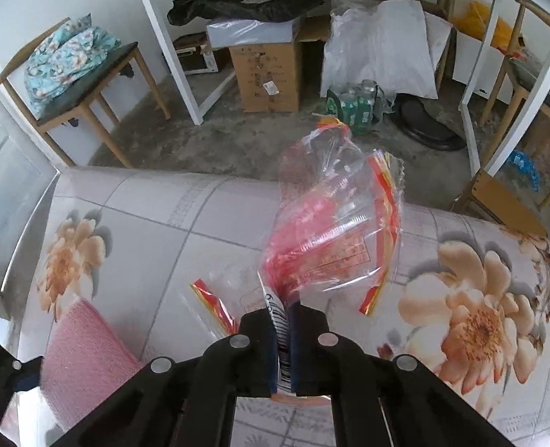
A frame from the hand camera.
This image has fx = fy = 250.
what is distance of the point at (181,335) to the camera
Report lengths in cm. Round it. Maybe 13 cm.
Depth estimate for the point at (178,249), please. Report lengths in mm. Close to 158 mm.
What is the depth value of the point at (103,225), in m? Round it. Estimated at 0.18 m.
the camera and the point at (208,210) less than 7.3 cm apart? no
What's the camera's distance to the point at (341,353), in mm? It's 66 mm away.
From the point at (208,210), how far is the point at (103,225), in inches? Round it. Looks like 4 in.
